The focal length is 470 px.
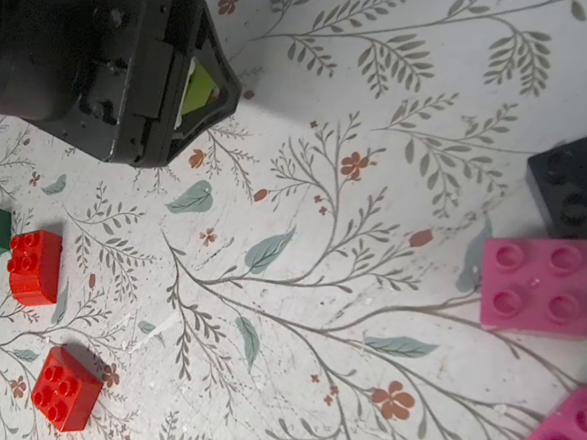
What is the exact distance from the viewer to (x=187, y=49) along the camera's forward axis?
0.645 ft

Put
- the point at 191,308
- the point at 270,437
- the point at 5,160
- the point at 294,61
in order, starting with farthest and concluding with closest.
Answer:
the point at 5,160, the point at 294,61, the point at 191,308, the point at 270,437

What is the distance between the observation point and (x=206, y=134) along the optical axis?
29.3 centimetres

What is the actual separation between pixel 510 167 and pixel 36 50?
19.7 cm

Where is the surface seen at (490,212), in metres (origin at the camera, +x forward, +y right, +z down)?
(0.225, 0.079, -0.002)

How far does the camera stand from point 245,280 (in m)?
0.256

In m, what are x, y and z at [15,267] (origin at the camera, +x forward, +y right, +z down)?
(0.295, -0.195, 0.030)

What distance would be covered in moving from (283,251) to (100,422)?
0.149m

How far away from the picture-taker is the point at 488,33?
0.248 meters

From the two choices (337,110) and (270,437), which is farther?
(337,110)

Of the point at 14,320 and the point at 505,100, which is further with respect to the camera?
the point at 14,320

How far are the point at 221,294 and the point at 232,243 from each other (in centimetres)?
2.8

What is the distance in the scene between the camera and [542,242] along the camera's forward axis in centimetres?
19.6

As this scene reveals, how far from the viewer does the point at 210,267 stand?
0.266 meters

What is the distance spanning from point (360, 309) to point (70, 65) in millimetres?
162

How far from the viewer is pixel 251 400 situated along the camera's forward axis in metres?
0.235

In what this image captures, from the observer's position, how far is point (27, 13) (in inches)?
6.07

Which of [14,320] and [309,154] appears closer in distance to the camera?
[309,154]

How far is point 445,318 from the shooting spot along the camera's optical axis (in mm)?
219

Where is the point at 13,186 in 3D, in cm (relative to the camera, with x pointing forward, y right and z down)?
(35.5, -23.4, -2.8)

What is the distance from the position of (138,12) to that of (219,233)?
4.99 inches

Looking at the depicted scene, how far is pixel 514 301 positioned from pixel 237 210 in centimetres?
13.9

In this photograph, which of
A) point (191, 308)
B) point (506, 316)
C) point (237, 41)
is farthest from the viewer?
point (237, 41)
